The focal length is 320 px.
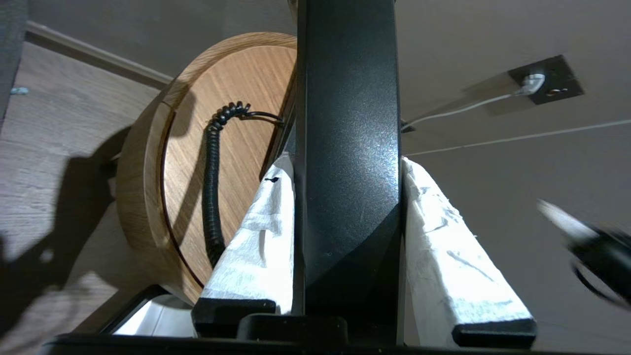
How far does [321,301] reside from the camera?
9.0 centimetres

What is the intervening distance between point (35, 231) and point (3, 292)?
130 millimetres

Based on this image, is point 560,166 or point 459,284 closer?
point 459,284

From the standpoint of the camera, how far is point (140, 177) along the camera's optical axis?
1.040ft

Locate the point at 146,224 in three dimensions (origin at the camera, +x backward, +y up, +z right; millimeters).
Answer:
(-313, -39, -169)

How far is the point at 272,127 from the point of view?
433 mm

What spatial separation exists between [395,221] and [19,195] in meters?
0.887

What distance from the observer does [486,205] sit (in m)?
0.957

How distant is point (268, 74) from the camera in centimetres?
43.9

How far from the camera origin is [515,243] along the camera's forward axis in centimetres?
87.7

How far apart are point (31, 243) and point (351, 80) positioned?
2.908 feet

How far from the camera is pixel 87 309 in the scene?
76.1 cm

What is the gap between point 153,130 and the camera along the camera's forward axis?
327 millimetres

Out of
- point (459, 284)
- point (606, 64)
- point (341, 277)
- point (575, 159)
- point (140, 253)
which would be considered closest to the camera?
point (459, 284)

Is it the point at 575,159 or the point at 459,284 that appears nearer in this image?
the point at 459,284

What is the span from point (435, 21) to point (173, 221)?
481 millimetres

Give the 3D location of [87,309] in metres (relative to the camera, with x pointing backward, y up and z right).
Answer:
(-0.760, -0.301, -0.554)

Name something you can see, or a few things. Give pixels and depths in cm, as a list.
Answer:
- handset [348, 124]: 9.6 cm
